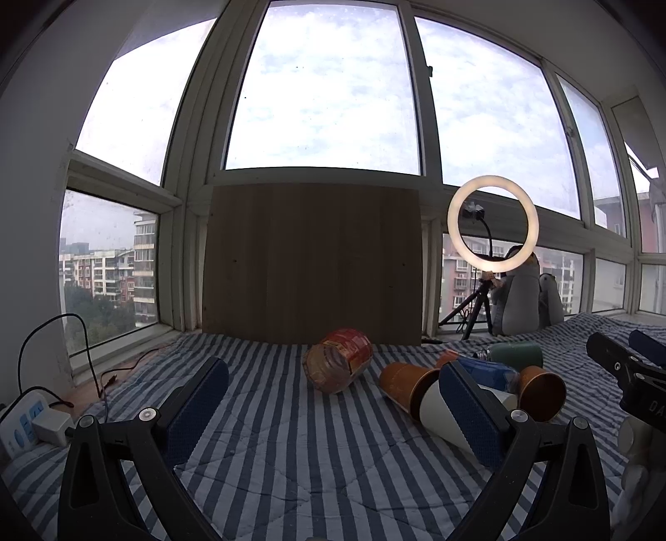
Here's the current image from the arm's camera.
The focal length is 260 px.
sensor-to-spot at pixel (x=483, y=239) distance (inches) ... 25
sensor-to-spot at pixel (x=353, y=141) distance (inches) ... 26
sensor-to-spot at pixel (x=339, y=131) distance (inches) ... 26
